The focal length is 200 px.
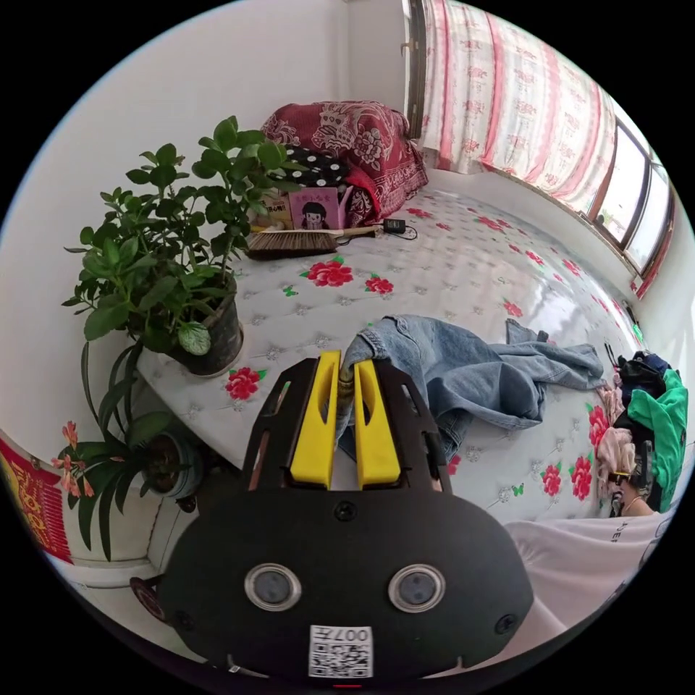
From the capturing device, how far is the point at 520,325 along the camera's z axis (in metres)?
0.674

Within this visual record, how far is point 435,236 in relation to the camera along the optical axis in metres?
1.029

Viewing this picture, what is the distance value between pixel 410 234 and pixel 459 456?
3.615ft

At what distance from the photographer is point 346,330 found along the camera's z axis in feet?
2.061

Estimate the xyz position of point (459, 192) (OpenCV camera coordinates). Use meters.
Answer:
(1.130, -1.658, 1.542)

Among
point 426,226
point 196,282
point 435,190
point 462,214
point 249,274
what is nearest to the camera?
point 196,282

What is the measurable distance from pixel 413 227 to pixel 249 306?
103.4 centimetres

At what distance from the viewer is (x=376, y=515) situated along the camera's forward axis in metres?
0.046

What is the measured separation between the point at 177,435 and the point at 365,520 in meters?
1.211

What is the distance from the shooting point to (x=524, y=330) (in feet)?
2.159

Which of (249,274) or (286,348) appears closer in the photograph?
(286,348)

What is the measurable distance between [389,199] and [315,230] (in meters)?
0.663

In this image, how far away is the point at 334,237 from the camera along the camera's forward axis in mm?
922

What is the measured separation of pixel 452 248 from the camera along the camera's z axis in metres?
0.961

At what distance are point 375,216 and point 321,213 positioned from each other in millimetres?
299

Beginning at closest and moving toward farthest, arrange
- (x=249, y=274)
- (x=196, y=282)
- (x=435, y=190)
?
(x=196, y=282), (x=249, y=274), (x=435, y=190)

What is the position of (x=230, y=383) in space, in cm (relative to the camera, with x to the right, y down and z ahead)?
(-34.3, 8.9, 52.1)

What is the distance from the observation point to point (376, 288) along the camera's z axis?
29.06 inches

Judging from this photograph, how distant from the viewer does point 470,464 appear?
41.4 centimetres

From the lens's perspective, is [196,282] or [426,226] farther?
[426,226]

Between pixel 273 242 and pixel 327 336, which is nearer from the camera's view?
pixel 327 336

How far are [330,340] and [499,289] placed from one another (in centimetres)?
84.4

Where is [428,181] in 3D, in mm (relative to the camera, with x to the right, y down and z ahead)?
(810, -1760, 1569)
